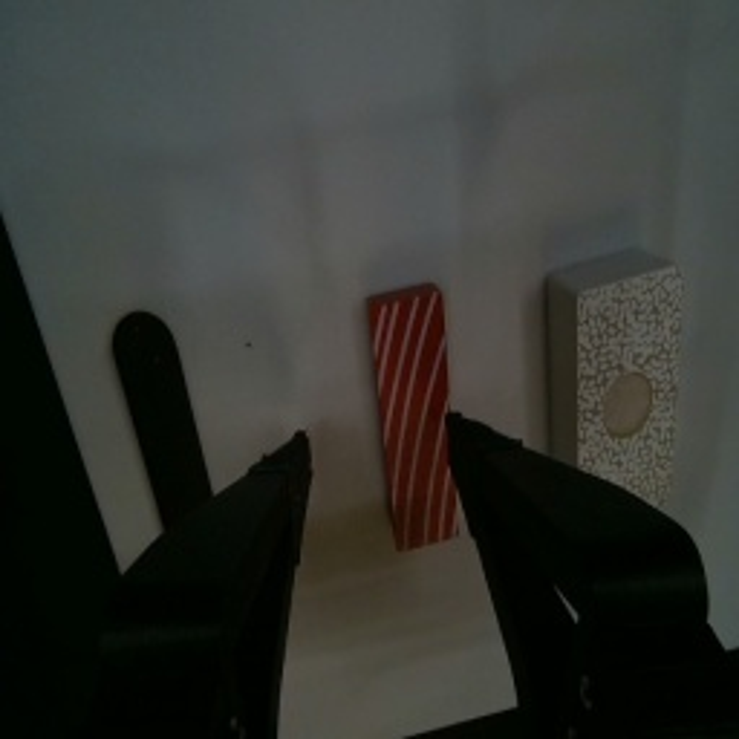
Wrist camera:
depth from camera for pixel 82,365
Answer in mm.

173

